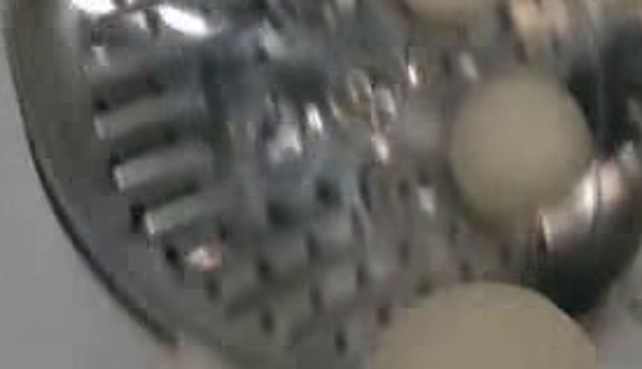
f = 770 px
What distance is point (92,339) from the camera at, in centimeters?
47.5 cm.
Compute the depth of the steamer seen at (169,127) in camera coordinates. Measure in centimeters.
36.1 cm.
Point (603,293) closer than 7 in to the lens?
No.
